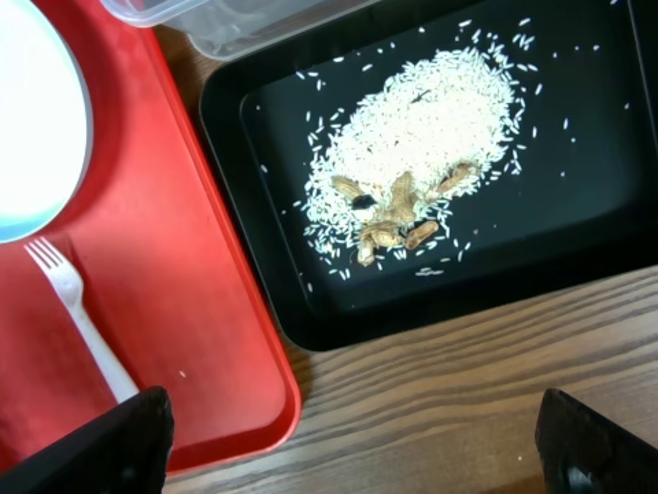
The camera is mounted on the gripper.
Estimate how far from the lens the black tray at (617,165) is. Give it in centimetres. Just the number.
26.8
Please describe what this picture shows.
The picture shows a wooden surface holding a black tray with a pile of white rice and several peanuts, beside a red tray with a white fork and a round white dish, with a clear plastic container at the top and dark gripper fingers at the bottom.
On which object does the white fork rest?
The white fork rests on the red tray.
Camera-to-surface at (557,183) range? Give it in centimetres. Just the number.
27.6
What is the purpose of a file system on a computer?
A file system organises how data is stored on and retrieved from a storage device.
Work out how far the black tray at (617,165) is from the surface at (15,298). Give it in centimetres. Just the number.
45.2
